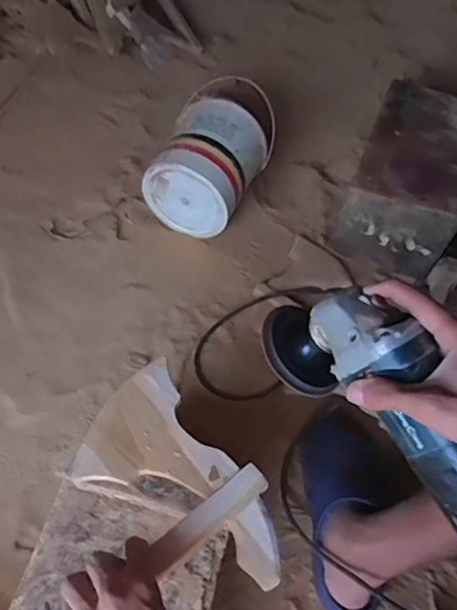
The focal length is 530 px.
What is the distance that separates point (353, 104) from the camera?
1346 mm

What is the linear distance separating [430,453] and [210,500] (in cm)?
18.8

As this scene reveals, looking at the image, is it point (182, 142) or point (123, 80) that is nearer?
point (182, 142)

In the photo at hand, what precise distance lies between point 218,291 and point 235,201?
0.541ft

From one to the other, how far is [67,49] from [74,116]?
17.3 cm

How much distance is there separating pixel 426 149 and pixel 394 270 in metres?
0.21

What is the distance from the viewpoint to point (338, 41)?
55.54 inches

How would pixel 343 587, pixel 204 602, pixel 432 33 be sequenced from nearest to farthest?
1. pixel 204 602
2. pixel 343 587
3. pixel 432 33

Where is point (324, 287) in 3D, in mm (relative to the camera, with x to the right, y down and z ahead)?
(173, -27, 1036)

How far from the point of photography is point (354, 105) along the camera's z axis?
1.34 metres

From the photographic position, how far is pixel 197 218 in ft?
3.45

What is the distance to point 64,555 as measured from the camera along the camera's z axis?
557 mm

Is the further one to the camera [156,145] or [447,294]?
[156,145]

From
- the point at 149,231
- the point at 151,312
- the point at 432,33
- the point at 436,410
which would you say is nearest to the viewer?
the point at 436,410

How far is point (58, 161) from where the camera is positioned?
1163 mm

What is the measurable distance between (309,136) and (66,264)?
1.995ft

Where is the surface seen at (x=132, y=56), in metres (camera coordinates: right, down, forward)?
(-0.235, -0.574, 1.305)

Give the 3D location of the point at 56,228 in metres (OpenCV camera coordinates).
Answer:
(-0.351, -0.152, 1.059)

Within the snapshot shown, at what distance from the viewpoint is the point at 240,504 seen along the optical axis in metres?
0.47

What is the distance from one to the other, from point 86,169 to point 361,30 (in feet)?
2.55

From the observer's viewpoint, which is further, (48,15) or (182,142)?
(48,15)

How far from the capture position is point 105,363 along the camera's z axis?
90.2cm

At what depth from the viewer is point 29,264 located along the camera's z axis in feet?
3.29
